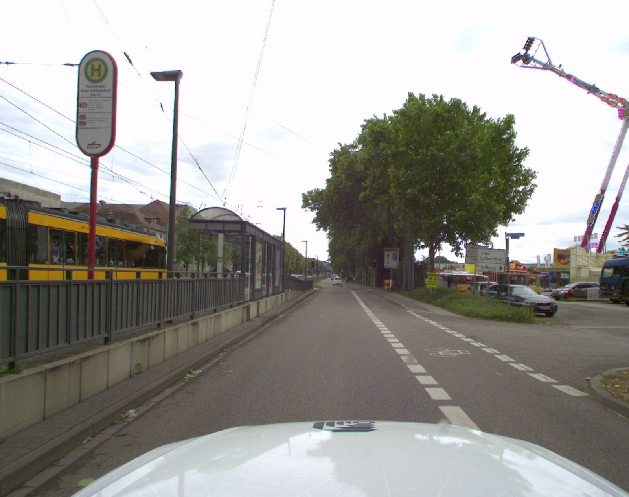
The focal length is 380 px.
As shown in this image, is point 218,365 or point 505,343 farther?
point 505,343

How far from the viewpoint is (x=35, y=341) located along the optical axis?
3.88m

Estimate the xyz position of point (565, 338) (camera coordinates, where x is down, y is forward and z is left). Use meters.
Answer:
(2.37, 9.63, -6.73)

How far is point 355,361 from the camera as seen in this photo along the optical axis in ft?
22.0

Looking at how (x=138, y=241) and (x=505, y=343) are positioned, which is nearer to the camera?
(x=505, y=343)

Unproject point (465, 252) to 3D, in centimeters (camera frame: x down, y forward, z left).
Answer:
(21, 1902, -775)

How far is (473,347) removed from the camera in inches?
306

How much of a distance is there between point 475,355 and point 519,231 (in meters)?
10.7

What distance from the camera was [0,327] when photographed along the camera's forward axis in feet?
11.4

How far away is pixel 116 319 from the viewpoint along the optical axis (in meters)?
5.21

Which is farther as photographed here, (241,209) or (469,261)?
(241,209)

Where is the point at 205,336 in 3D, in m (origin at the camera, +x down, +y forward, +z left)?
(1.87, 8.17, 2.30)

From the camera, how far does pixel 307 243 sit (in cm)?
3597

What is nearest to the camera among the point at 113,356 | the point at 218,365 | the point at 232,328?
the point at 113,356

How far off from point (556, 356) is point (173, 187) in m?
7.99

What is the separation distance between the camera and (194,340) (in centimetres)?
758

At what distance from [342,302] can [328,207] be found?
1661 cm

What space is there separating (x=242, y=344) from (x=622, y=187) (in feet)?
286

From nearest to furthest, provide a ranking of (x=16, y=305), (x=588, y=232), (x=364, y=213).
(x=16, y=305) < (x=364, y=213) < (x=588, y=232)

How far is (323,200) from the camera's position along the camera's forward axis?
37846 mm

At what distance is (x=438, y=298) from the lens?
21608mm

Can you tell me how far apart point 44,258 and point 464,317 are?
631 inches

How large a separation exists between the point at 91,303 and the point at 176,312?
244 cm
